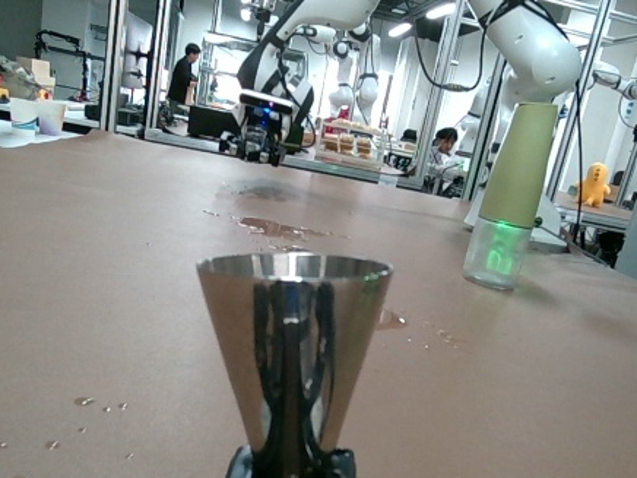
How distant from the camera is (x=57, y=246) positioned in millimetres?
546

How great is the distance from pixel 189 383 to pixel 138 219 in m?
0.432

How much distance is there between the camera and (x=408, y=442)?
12.06 inches

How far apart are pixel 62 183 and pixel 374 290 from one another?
84.1 centimetres

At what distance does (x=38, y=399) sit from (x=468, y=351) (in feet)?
1.082

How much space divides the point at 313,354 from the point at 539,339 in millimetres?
474

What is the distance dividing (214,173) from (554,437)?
1.083 m

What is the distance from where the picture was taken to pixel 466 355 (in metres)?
0.459

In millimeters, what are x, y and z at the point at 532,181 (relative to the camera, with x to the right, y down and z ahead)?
(264, -70, 701)

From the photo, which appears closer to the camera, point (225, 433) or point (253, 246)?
point (225, 433)

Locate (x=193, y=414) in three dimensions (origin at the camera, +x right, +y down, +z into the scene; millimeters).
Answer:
(-66, 93, 294)

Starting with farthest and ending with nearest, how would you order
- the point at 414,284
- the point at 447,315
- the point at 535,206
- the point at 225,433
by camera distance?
1. the point at 535,206
2. the point at 414,284
3. the point at 447,315
4. the point at 225,433

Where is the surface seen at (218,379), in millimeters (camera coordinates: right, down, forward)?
(-61, 85, 339)

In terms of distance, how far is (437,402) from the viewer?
361mm

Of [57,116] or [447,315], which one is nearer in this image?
[447,315]

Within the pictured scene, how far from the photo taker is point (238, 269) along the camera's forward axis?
5.65 inches

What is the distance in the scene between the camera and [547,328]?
58.1cm

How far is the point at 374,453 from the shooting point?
0.289 m

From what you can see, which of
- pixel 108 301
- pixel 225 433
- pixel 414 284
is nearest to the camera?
pixel 225 433

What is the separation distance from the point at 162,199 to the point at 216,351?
1.807 feet

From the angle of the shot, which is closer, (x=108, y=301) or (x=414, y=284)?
(x=108, y=301)

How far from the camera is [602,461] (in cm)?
32.3

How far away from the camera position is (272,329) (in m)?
0.118
